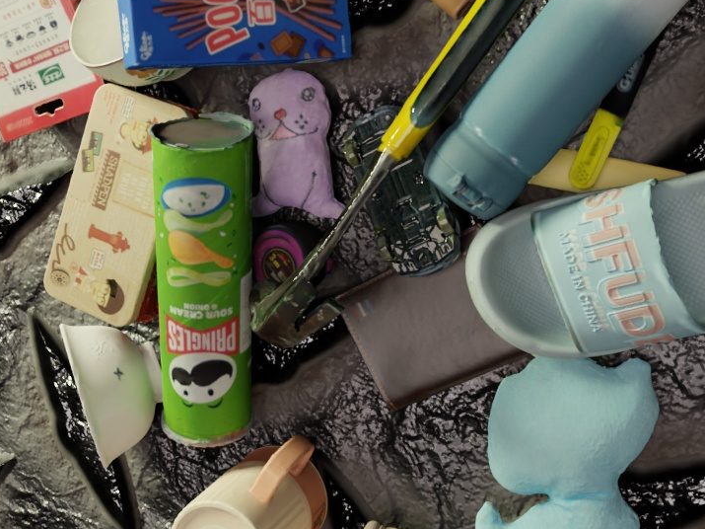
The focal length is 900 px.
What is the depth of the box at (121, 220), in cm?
69.3
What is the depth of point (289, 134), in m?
0.63
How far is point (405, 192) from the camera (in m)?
0.60
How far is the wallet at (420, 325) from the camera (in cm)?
63.6
